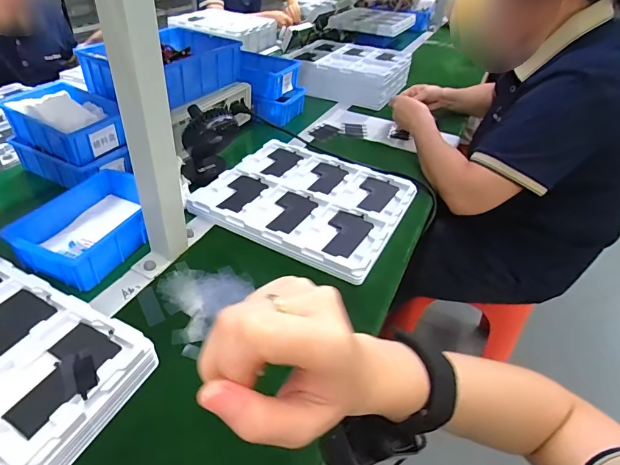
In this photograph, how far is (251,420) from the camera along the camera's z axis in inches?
5.71

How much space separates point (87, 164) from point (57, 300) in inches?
11.09

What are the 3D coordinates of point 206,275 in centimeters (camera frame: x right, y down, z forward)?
(-14.5, 6.0, 52.8)

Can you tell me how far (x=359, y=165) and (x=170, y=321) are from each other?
0.47 meters

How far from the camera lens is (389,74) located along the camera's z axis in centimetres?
102.9

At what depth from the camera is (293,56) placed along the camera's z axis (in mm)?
1167

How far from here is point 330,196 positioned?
0.69 metres

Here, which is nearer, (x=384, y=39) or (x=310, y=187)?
(x=310, y=187)

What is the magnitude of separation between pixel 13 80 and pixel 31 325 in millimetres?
998

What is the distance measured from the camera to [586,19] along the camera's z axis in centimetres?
71.4

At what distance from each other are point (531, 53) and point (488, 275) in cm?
45.0

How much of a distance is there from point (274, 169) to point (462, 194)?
349 mm

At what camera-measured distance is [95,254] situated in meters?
0.48

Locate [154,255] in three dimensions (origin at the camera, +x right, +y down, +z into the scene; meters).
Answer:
(-0.227, 0.033, 0.544)

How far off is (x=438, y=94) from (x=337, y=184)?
1.453 ft

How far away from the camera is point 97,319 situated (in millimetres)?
411

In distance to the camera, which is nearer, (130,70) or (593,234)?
(130,70)

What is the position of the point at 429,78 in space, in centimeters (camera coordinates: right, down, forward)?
(45.3, -59.0, 151.7)

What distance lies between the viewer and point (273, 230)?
1.914 feet

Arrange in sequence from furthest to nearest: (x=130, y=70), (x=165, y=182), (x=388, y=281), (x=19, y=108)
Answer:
(x=19, y=108) → (x=388, y=281) → (x=165, y=182) → (x=130, y=70)

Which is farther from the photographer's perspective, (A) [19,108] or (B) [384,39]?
(B) [384,39]

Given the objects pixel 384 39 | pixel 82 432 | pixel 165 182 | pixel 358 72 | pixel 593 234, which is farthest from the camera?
pixel 384 39

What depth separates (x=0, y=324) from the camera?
40.1 centimetres
